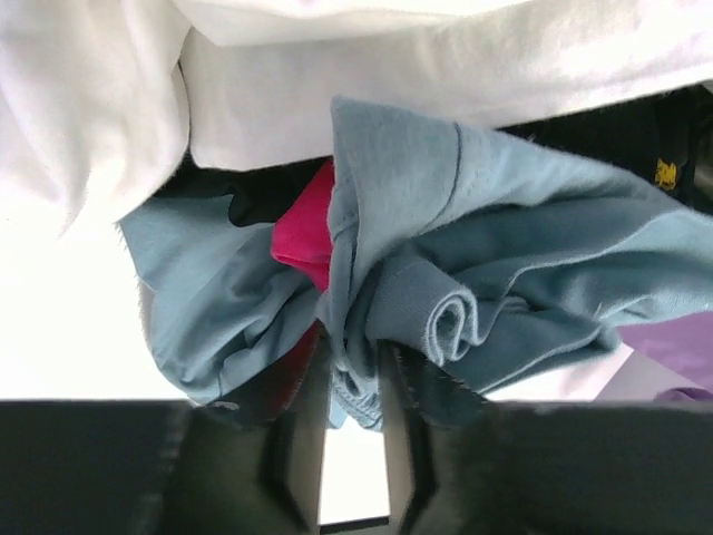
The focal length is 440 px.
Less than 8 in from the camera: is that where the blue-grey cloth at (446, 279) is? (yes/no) yes
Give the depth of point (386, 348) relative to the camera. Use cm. approx. 11.4 cm
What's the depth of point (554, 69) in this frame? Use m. approx. 0.111 m
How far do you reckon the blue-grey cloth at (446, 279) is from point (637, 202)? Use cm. approx. 6.3 cm
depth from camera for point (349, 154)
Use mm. approx. 102 mm
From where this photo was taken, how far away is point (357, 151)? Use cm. approx. 10.1 cm
